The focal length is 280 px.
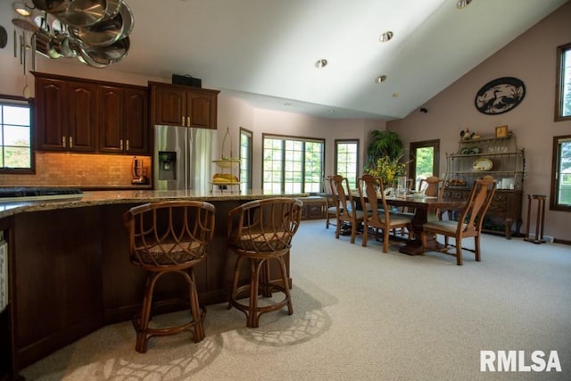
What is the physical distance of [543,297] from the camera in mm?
2484

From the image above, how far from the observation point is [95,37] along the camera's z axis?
6.26 ft

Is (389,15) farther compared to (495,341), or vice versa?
(389,15)

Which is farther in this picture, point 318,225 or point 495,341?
point 318,225

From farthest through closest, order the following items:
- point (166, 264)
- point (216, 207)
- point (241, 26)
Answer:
1. point (241, 26)
2. point (216, 207)
3. point (166, 264)

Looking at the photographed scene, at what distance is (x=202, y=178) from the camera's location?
4.30 metres

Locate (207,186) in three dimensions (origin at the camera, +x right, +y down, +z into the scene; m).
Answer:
(-1.23, -0.06, 4.45)

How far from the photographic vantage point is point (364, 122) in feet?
23.9

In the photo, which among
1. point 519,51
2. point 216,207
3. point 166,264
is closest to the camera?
point 166,264

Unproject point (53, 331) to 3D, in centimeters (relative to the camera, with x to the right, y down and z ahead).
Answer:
(-134, 82, 164)

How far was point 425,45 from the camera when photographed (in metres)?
4.98

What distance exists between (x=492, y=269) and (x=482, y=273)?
0.91 feet

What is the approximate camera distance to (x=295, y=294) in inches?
98.7

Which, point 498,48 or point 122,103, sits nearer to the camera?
point 122,103

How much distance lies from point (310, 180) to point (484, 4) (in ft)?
15.3

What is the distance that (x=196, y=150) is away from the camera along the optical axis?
4.24 metres

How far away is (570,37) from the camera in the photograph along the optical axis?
4.68 meters

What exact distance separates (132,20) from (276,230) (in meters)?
1.72

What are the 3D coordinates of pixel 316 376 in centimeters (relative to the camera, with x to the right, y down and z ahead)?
(16, 97, 147)

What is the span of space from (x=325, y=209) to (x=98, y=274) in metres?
5.65

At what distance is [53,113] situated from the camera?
369cm

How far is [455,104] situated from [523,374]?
19.8ft

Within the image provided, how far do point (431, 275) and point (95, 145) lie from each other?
4.54 metres
